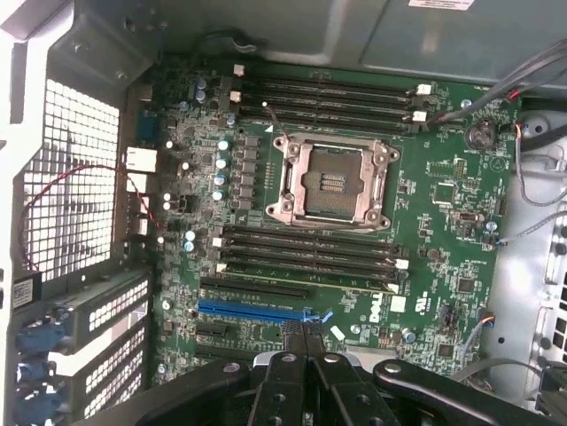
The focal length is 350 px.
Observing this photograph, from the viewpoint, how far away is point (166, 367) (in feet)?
1.014

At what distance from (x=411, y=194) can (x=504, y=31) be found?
0.127 metres

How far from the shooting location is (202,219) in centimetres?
29.7

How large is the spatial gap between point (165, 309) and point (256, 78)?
0.691 feet

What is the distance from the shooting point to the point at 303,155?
0.927 feet

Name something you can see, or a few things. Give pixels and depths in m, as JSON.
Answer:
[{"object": "motherboard", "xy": [425, 223], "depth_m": 0.289}, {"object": "white Dell logo", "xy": [374, 303], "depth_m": 0.296}]

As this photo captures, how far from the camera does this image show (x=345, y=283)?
293 millimetres

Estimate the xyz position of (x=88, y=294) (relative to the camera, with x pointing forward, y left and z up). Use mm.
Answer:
(217, 122, -48)

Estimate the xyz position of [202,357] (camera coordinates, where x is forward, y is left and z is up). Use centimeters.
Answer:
(30.1, 6.9, -12.1)

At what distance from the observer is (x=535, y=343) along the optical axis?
1.017 ft

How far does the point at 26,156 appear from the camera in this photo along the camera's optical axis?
0.155 m

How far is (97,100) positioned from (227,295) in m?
0.178

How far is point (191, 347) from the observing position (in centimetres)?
30.7

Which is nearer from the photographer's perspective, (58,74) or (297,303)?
(58,74)

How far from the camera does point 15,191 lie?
0.150 m

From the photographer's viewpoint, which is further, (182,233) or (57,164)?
(182,233)

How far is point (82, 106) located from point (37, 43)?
0.189ft

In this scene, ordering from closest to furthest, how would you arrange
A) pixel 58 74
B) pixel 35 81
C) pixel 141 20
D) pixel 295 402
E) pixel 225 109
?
pixel 295 402 < pixel 35 81 < pixel 58 74 < pixel 141 20 < pixel 225 109
